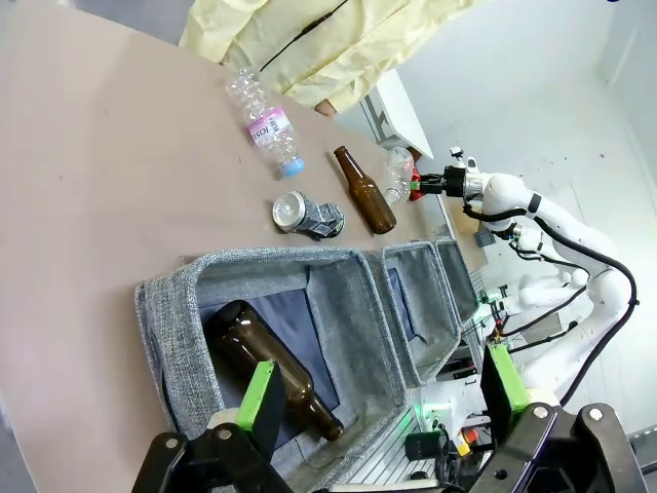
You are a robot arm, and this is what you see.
**Determine whether the point at (647,166) is positioned farther from the camera than the point at (304,348).
Options: No | Yes**
Yes

**How far does the camera sit from the point at (520,64)?
Options: 10.92 m | 5.41 m | 1.33 m | 2.68 m**
2.68 m

**Tell me the distance from the camera to the point at (103,215).
Options: 0.27 m | 0.15 m | 0.49 m**
0.27 m

**closer one? the point at (477,438) / the point at (375,124)
Options: the point at (477,438) | the point at (375,124)**
the point at (477,438)

**What's the camera depth reading for the point at (624,230)?
Options: 2.70 m | 4.13 m**
2.70 m

